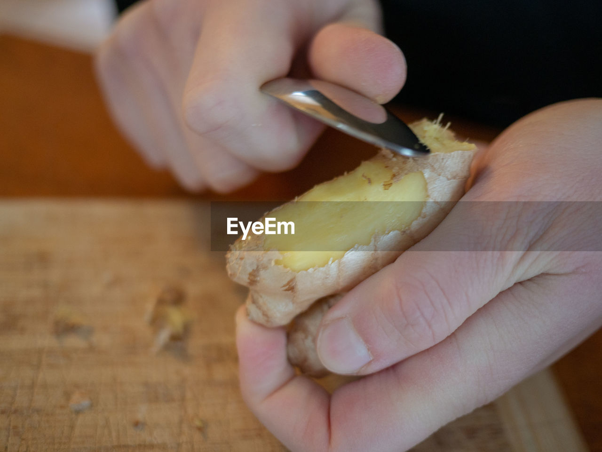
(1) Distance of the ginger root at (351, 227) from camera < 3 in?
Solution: no
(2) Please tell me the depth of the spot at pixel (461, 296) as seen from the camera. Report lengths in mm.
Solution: 175 mm
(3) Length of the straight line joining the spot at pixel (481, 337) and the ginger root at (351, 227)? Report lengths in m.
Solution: 0.05 m
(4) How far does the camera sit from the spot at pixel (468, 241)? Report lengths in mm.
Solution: 177 mm
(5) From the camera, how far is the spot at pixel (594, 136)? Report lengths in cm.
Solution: 19 cm
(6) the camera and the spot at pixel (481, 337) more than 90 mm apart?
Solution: yes
